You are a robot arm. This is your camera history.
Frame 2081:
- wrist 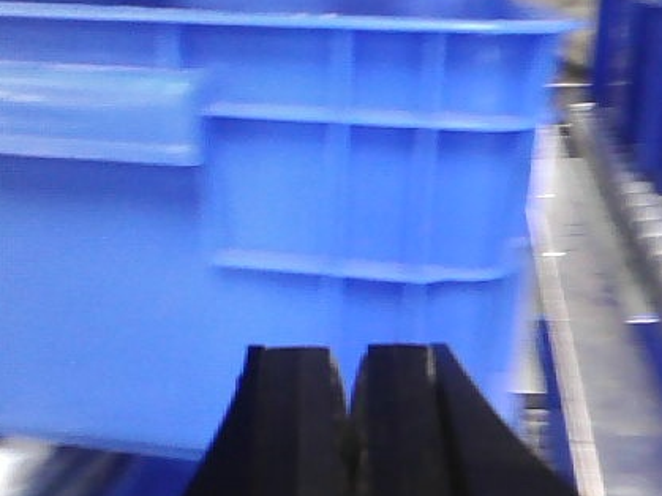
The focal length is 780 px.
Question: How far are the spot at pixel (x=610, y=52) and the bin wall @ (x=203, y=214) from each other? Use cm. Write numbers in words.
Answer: Seventy-six centimetres

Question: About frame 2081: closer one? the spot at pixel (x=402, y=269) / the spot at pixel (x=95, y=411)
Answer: The spot at pixel (x=402, y=269)

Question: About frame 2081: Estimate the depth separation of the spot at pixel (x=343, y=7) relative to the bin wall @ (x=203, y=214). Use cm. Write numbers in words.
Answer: Thirty-six centimetres

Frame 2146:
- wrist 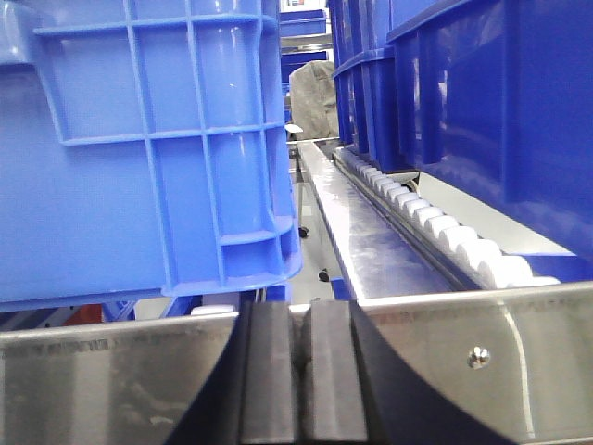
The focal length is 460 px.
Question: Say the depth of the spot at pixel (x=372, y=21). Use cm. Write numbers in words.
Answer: Sixty-three centimetres

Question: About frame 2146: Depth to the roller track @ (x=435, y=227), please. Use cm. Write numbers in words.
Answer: Thirty-eight centimetres

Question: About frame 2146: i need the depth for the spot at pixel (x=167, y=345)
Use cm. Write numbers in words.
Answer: Nineteen centimetres

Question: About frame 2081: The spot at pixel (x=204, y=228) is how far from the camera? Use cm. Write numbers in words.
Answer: Twenty-five centimetres

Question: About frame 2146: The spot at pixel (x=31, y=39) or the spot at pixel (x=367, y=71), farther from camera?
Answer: The spot at pixel (x=367, y=71)

